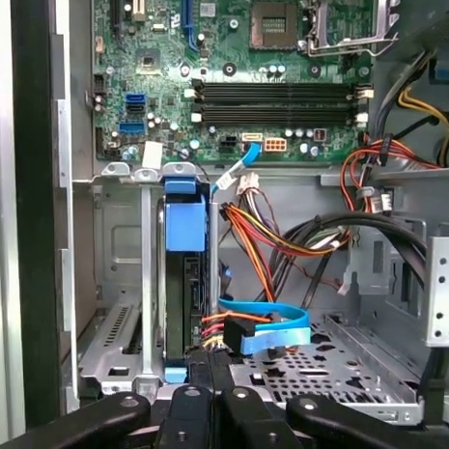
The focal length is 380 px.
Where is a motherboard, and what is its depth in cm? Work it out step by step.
Position in the image: (207, 71)
Edge pixels: (94, 75), (369, 75)
Apparent size = 369 - 94 = 275 px
True size ~ 24.5 cm
Distance from the camera = focal length * true size / apparent size = 380 * 24.5 / 275 = 33.9 cm
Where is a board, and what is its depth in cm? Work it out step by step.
Position in the image: (142, 58)
Edge pixels: (95, 74), (369, 74)
Apparent size = 369 - 95 = 274 px
True size ~ 24.4 cm
Distance from the camera = focal length * true size / apparent size = 380 * 24.4 / 274 = 33.8 cm
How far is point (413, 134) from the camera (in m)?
0.352
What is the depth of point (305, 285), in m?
0.370
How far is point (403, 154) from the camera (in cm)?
30.5
